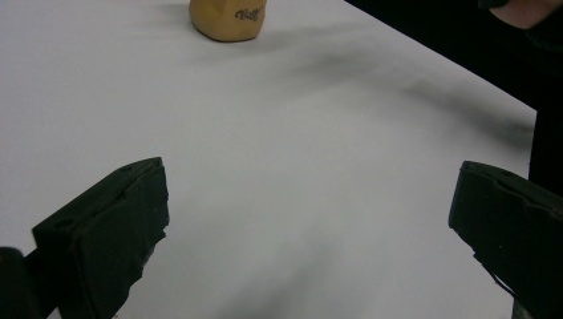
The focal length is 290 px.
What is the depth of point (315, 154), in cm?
23.4
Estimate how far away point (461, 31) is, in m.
0.528
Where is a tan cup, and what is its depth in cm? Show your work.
Position in the image: (227, 20)
Endpoints: (193, 21), (262, 21)
Span in the image = 262 − 193 = 69 px
Real span ≈ 7.7 cm
Depth = focal length × real span / span in the image = 290 × 7.7 / 69 = 32.4 cm
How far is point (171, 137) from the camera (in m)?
0.204
